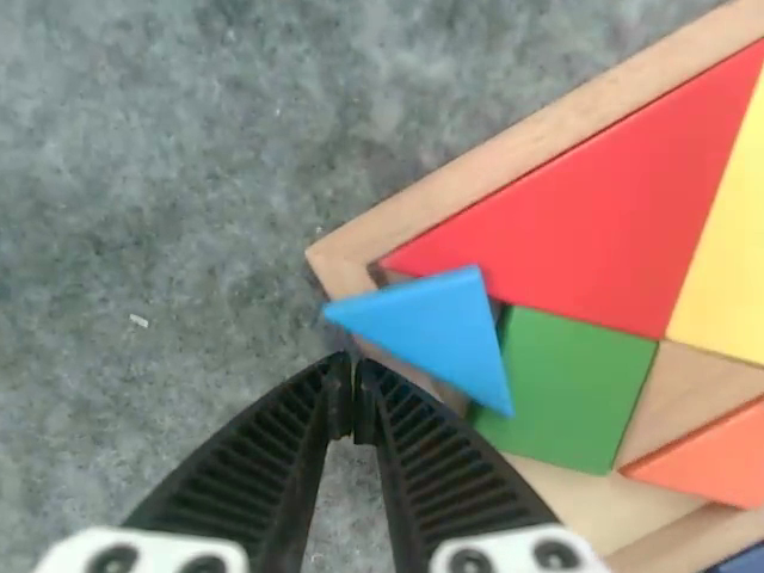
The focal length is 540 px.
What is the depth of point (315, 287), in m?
0.130
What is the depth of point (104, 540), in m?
0.073
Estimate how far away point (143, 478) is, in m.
0.137
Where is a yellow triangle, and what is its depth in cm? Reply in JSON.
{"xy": [734, 275], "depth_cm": 12.4}
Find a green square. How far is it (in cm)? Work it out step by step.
Pixel: (567, 387)
Opposite edges: (541, 461), (578, 322)
Size in the image = √((578 − 541)² + (461 − 322)²) = 144 px
Real size ≈ 3.5 cm
Depth = focal length × real size ÷ size in the image = 540 × 3.5 ÷ 144 = 13.1 cm
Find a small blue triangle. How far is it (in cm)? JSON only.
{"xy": [436, 334], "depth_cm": 11.7}
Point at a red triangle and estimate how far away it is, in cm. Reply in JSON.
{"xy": [597, 227], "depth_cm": 12.0}
